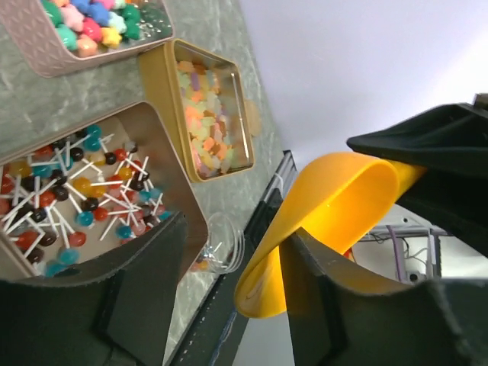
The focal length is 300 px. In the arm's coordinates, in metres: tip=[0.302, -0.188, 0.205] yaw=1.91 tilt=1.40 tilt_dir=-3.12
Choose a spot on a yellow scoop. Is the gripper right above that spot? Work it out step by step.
Yellow scoop: at (353, 191)
Where the gripper would land: (36, 240)
Gap right in the picture ≈ 0.061 m
Gap up in the picture ≈ 0.026 m
Picture right, in the arm's axes = (cos(yaw), sin(yaw)) = (cos(1.91), sin(1.91)) = (-0.333, 0.943)
Picture up, in the arm's axes = (-sin(yaw), cos(yaw)) = (-0.943, -0.333)
Move = gap right · picture right + gap up · picture up = 0.061 · (-0.333, 0.943) + 0.026 · (-0.943, -0.333) = (-0.045, 0.049) m
Goal = tip + move = (0.302, -0.188) + (-0.045, 0.049) = (0.257, -0.139) m
Length of the move = √((-0.045)² + 0.049²) = 0.067 m
Lined up (within 0.02 m)? 0.067 ≥ 0.02, so no
